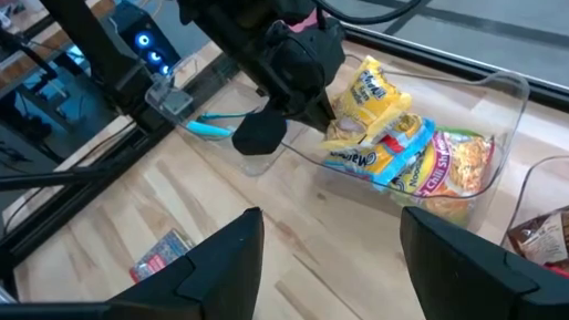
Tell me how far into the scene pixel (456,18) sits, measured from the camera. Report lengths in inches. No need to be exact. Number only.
76
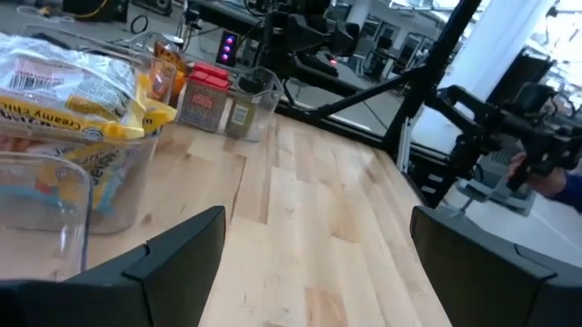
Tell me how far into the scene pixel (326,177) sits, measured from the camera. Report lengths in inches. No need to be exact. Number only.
21
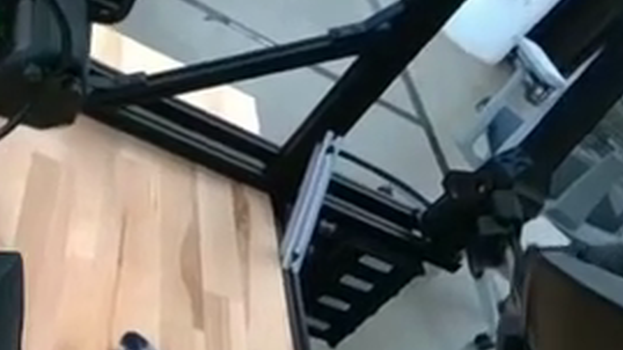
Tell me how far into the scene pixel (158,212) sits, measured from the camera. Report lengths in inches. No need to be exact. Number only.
28
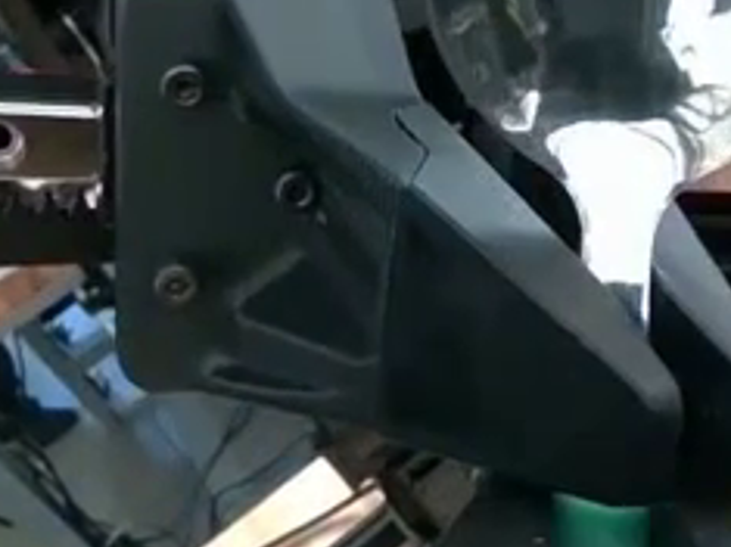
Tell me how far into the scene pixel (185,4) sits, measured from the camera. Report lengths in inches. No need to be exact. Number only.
4
